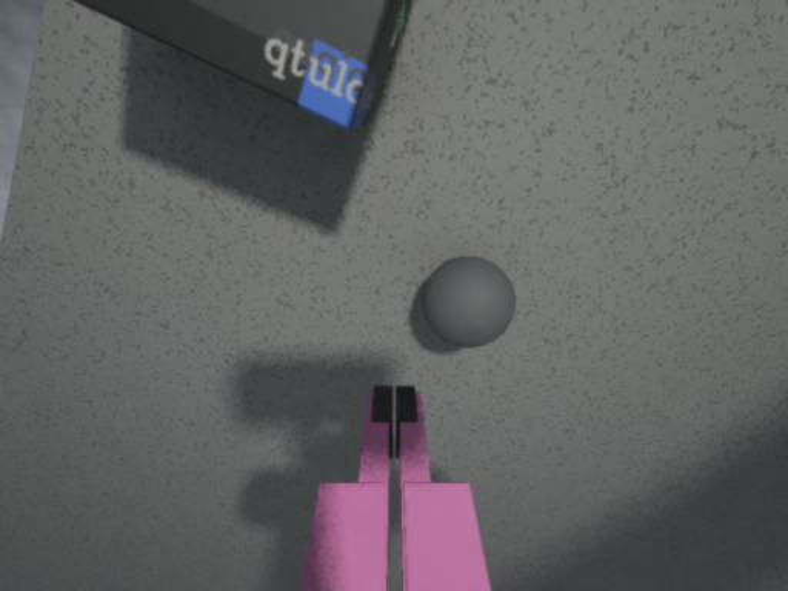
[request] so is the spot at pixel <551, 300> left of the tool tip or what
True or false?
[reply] false
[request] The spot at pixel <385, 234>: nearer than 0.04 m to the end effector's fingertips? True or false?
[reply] false
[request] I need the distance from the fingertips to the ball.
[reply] 0.052 m
